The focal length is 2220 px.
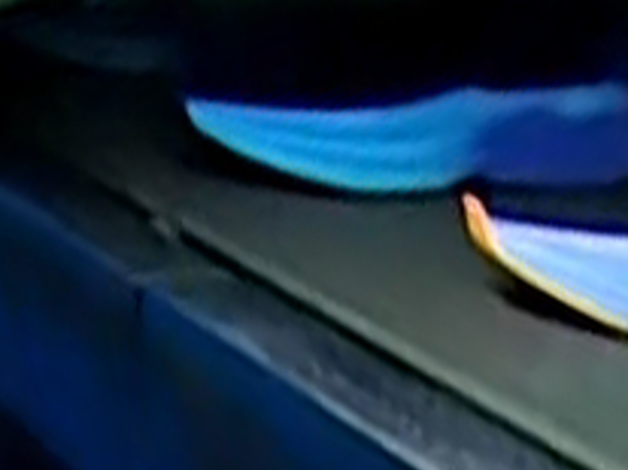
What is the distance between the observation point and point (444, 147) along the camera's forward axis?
1064mm

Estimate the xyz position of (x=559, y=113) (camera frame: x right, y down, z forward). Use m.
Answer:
(0.120, -0.059, 1.119)

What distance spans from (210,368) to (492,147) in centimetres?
38.4

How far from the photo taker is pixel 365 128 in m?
1.07

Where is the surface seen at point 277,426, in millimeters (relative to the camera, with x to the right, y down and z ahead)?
(-11, 61, 708)

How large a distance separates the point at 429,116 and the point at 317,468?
0.42 metres

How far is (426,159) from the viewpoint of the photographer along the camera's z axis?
105.7 centimetres

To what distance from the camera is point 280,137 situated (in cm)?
102.2

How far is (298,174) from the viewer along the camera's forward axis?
3.347ft

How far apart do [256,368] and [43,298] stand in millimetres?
181

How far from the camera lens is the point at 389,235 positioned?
3.148 feet

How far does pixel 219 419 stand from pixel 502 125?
0.40 meters

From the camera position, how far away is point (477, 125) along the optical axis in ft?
3.57

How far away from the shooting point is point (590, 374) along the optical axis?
76.0 centimetres

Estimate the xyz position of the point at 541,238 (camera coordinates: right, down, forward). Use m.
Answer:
(0.085, 0.001, 0.858)

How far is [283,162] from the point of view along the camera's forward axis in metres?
1.01
